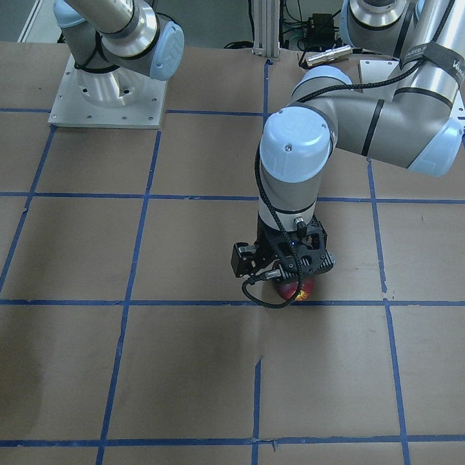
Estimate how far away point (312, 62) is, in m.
1.164
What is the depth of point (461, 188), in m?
1.012
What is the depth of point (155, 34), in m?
0.857
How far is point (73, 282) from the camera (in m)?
0.861
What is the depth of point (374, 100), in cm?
55.7
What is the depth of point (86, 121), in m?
1.043
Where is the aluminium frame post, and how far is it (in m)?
(267, 13), 1.089 m
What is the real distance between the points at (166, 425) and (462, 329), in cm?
55.5
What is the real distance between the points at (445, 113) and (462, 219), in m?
0.455
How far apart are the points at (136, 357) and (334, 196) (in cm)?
51.0
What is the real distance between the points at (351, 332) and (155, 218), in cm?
46.3
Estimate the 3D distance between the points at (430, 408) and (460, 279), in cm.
26.2
